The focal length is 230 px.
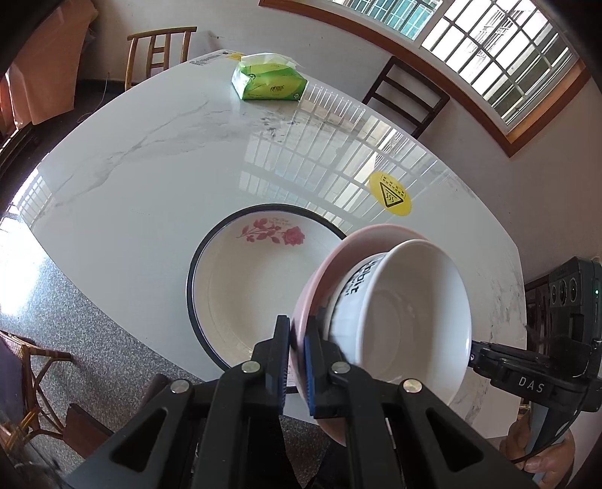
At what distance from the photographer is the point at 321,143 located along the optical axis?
36.9 centimetres

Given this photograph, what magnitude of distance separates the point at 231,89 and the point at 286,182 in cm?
27.9

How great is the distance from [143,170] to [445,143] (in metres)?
1.292

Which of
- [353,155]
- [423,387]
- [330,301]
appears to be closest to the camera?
[423,387]

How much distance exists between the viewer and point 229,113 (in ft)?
1.091

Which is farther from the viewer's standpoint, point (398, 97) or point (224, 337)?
point (398, 97)

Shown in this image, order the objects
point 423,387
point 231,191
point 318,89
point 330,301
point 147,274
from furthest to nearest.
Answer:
point 318,89
point 231,191
point 147,274
point 330,301
point 423,387

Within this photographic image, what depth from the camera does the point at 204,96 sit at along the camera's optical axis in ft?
1.103

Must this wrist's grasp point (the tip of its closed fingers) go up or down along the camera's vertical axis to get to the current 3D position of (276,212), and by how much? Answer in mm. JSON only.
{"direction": "up", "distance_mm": 84}

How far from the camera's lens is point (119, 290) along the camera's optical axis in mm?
188

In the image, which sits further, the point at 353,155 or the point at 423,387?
the point at 353,155

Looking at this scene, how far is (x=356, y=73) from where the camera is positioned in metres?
0.791

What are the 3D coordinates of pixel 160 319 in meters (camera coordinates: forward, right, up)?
(0.195, -0.136, -0.059)

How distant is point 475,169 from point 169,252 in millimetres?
1442

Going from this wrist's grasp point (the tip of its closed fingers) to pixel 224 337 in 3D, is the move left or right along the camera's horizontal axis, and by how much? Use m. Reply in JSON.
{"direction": "left", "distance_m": 0.061}

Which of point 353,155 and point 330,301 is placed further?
point 353,155

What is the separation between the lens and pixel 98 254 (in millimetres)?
190

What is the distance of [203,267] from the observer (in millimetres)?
189

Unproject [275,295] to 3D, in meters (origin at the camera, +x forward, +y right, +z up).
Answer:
(0.227, -0.021, -0.035)

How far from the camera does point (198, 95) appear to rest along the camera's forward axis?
1.090 ft

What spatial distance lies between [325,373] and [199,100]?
1.522ft

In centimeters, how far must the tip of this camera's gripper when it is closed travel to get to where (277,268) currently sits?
11.2

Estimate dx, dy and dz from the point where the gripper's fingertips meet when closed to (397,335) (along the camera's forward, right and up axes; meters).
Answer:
(0.029, 0.077, -0.024)

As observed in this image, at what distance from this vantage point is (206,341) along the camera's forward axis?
166mm

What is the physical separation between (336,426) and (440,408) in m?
0.055

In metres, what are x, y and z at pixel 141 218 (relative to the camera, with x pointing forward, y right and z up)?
(0.223, -0.182, 0.049)

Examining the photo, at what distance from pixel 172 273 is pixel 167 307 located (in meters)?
0.036
